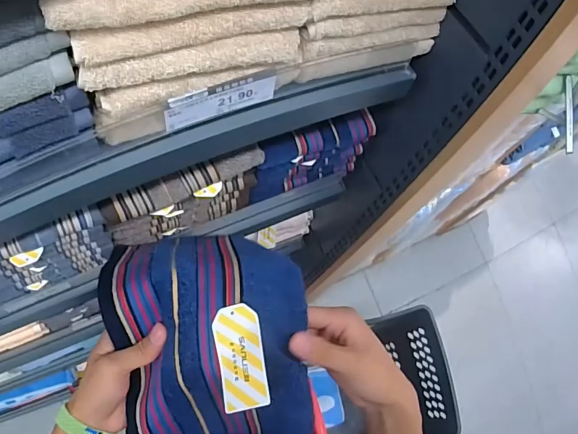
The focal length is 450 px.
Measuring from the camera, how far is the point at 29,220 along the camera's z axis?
363 mm

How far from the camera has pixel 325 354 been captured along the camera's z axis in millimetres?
354

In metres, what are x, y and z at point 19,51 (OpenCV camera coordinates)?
(-0.159, -0.113, 0.231)

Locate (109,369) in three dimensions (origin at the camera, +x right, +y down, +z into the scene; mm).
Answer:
(-153, 132, 347)

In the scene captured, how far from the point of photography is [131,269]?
39.3 centimetres

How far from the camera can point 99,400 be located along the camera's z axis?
1.132 feet

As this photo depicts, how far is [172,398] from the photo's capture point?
1.143 ft

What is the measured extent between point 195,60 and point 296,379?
10.18 inches

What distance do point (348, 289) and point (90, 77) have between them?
56.68 inches

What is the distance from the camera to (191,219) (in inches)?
22.18

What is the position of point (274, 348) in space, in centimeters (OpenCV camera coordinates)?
(-0.9, 10.4, 34.7)

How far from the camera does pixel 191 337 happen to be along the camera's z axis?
35.2cm

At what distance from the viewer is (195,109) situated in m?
0.35

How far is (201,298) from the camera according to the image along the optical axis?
365mm

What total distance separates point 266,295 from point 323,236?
54.3cm
